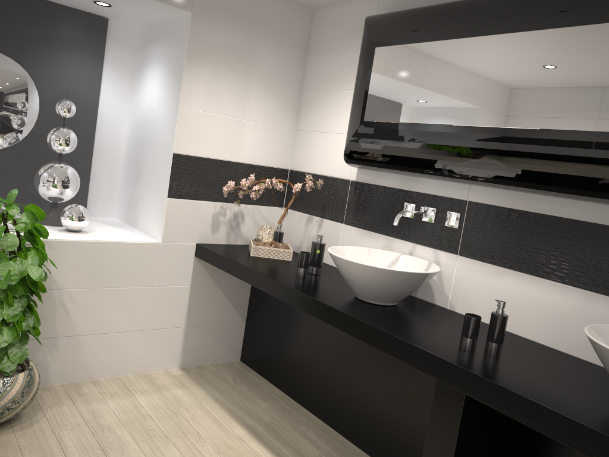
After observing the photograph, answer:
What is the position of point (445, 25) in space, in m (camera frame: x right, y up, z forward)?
(0.67, 0.88, 2.49)

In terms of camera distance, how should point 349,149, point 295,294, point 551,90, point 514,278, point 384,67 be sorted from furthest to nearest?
point 349,149 → point 384,67 → point 295,294 → point 514,278 → point 551,90

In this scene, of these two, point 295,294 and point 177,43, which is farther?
point 177,43

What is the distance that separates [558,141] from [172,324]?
2497 mm

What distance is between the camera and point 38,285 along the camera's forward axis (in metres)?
2.59

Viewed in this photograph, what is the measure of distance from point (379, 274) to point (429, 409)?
28.1 inches

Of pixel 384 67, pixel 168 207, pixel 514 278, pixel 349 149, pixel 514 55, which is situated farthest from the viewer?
pixel 168 207

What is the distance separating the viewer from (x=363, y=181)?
320 cm

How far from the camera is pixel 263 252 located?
329 cm

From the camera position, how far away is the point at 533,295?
91.8 inches

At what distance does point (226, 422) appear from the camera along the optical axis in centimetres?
290

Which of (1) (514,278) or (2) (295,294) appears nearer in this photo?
(1) (514,278)

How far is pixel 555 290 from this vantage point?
2255 mm

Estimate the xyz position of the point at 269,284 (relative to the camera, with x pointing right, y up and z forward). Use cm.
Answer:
(-18, -38, 275)

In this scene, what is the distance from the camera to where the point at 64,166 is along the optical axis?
326cm

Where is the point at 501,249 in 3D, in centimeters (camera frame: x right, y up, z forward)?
(92, -18, 247)

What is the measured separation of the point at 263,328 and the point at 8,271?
1675mm

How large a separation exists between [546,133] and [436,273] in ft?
2.60

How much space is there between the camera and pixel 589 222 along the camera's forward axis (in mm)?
2169

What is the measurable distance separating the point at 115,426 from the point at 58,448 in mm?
309

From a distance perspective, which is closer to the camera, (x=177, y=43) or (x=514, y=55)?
(x=514, y=55)

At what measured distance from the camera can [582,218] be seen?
2.19m

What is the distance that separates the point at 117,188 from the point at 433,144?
7.98 feet
